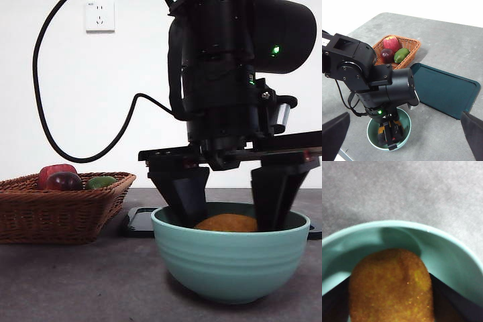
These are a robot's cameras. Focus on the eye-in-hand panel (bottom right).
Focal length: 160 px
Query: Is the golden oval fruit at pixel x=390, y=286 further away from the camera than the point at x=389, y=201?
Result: no
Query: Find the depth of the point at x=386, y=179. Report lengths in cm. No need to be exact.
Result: about 12 centimeters
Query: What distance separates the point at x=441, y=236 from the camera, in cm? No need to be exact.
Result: about 11 centimeters
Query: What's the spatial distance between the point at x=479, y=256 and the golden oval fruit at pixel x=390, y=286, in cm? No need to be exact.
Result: about 10 centimeters
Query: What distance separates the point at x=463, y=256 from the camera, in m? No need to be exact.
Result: about 0.11 meters
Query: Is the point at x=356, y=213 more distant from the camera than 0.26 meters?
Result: no
